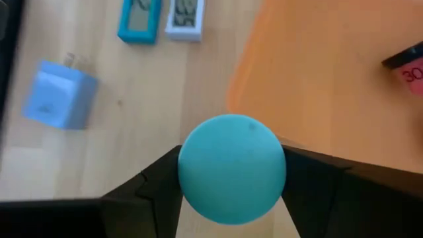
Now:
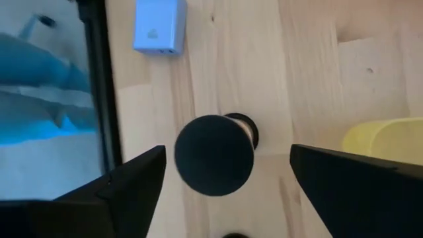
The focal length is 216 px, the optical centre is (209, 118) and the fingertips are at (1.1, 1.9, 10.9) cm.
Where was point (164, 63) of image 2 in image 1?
[61, 133]
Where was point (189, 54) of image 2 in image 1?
[90, 130]
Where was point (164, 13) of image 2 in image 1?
[63, 90]
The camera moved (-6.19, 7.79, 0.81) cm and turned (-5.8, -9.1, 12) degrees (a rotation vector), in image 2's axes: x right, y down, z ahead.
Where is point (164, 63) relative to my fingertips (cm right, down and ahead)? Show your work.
Match in image 1: (61, 133)
Lens distortion: small
Without the rotation = (61, 133) rotated by (5.8, 9.1, -12) degrees = (111, 135)
Shift in y = 135 − 63 = 72 px
Pixels from centre = 135 − 118 = 17 px
Depth = (focal length × move down − pixels from centre × move ahead) / shift = (216 × 7.79 − 17 × 0.81) / 72 = (1682.64 − 13.77) / 72 = 1668.87 / 72 = 23.2 cm
Right of the camera = (x − centre x) × depth / focal length = (164 − 209) × 23.2 / 216 = -4.8 cm
Down from the camera = (y − centre y) × depth / focal length = (63 − 118) × 23.2 / 216 = -5.9 cm
From the fingertips = (right, down, depth) − fingertips = (-4.8, -5.9, 23.2) − (1.1, 1.9, 10.9) = (-5.9, -7.8, 12.3) cm
Would the fingertips close on that exact spot? no
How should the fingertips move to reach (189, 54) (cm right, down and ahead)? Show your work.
Match in image 1: (90, 130)
Lens distortion: small
Without the rotation = (90, 130) rotated by (5.8, 9.1, -12) degrees = (134, 127)
Shift in y = 127 − 54 = 73 px
Pixels from centre = 127 − 118 = 9 px
Depth = (focal length × move down − pixels from centre × move ahead) / shift = (216 × 7.79 − 9 × 0.81) / 73 = (1682.64 − 7.29) / 73 = 1675.35 / 73 = 22.9 cm
Right of the camera = (x − centre x) × depth / focal length = (189 − 209) × 22.9 / 216 = -2.1 cm
Down from the camera = (y − centre y) × depth / focal length = (54 − 118) × 22.9 / 216 = -6.8 cm
From the fingertips = (right, down, depth) − fingertips = (-2.1, -6.8, 22.9) − (1.1, 1.9, 10.9) = (-3.2, -8.7, 12.0) cm
Would the fingertips close on that exact spot? no
